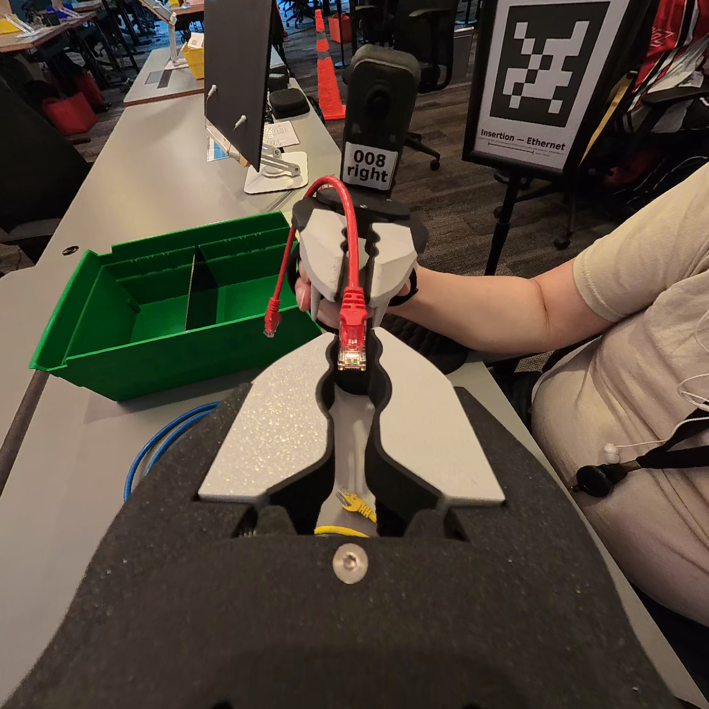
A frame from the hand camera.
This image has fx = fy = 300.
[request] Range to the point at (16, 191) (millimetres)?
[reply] 952mm
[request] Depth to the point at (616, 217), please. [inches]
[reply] 66.7in
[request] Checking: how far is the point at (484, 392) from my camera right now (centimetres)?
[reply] 36.1cm
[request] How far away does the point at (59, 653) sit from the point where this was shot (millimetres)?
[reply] 43mm
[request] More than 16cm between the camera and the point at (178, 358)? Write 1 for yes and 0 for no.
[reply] 1
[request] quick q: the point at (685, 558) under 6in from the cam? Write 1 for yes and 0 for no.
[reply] 0
